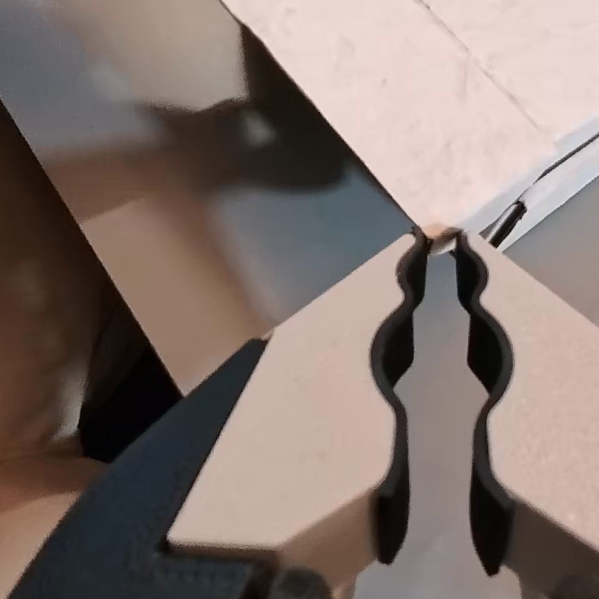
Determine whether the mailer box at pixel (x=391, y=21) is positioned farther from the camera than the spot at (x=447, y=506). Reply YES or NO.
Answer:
NO
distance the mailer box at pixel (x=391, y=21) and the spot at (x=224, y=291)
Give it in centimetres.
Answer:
Approximately 10.6 centimetres
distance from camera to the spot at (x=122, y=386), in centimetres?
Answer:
Approximately 34.3 centimetres
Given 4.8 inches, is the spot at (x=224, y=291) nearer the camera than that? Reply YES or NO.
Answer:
NO
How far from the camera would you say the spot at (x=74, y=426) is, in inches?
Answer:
Approximately 12.1 inches
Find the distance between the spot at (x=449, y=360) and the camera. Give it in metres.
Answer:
Approximately 0.202 metres
